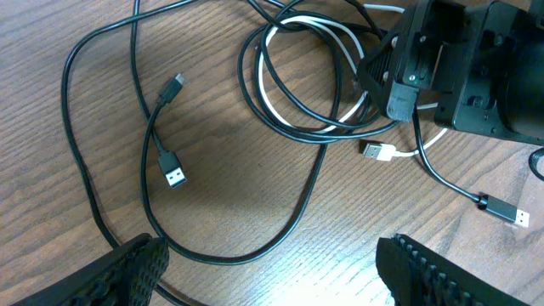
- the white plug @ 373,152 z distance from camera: 9.5 inches
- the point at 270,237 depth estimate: 8.8 inches
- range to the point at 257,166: 9.3 inches
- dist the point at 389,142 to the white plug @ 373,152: 0.8 inches
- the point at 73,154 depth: 8.9 inches
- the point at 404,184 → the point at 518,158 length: 4.5 inches
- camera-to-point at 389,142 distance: 9.7 inches
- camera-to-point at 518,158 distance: 9.9 inches
